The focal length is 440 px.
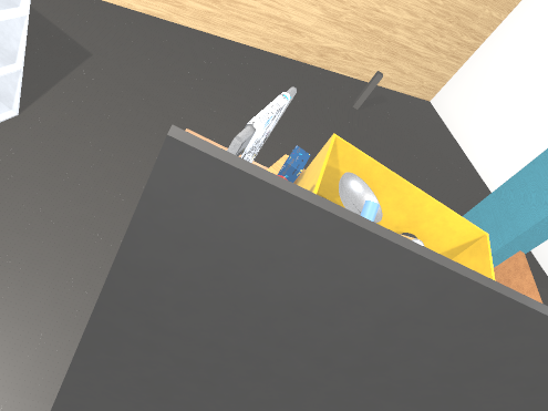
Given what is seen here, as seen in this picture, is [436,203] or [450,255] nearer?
[436,203]

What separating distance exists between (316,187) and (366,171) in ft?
1.035

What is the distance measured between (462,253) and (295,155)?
64.8cm

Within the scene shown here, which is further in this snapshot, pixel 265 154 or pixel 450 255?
pixel 265 154

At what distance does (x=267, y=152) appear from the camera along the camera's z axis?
2.929 meters

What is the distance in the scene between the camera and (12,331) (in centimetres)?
158.7

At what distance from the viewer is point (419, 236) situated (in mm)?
1467

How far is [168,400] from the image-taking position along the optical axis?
103.3cm

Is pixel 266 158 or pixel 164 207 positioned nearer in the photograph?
pixel 164 207

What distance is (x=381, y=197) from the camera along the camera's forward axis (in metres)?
1.412

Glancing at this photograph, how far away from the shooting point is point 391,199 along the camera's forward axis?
1407mm

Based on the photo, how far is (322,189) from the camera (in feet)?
4.783

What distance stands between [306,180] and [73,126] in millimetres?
1527

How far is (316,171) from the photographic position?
1.240 meters

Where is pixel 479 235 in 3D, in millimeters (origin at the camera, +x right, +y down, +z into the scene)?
(663, 96, 1397)

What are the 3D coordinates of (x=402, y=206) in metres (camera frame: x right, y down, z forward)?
(0.416, 0.003, 1.411)

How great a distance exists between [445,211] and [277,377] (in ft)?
2.622

